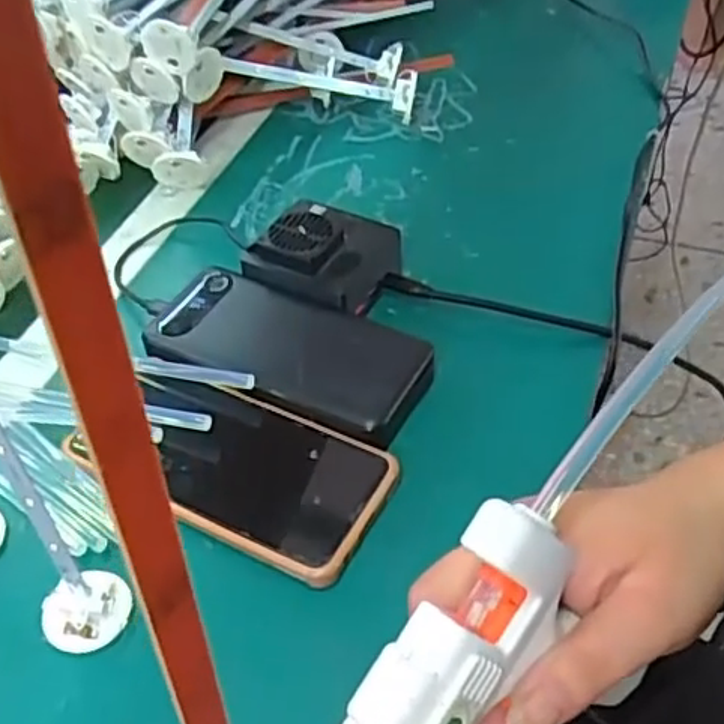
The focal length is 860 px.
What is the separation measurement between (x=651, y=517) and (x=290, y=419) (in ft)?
0.703

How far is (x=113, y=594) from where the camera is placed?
1.278 feet

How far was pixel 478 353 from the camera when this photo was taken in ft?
1.702

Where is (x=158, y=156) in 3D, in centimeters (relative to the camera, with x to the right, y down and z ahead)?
(-14.0, -14.2, 59.8)

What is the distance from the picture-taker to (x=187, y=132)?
616 mm

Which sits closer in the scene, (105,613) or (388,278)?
(105,613)

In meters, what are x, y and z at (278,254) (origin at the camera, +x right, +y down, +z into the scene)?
(-0.049, -0.063, 0.504)

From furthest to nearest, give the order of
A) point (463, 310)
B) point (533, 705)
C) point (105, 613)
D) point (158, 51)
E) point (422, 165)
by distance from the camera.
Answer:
point (422, 165) > point (158, 51) > point (463, 310) > point (105, 613) > point (533, 705)

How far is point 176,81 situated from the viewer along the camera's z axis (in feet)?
1.945

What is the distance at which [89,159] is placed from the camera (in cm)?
60.6

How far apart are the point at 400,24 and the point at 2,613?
0.525 metres

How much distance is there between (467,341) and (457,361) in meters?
0.014

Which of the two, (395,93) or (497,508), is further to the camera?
(395,93)

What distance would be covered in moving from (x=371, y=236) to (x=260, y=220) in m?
0.099

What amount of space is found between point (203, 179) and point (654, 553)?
1.422 ft

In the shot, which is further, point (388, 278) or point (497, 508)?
point (388, 278)

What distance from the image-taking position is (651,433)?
4.380ft

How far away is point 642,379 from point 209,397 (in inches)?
10.25

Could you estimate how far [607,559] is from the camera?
27.8 centimetres

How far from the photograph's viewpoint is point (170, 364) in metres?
0.468

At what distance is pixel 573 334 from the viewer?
51.1cm

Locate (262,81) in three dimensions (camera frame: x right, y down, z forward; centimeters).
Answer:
(-7.8, -22.0, 68.0)

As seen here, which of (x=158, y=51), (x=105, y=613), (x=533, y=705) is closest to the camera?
(x=533, y=705)
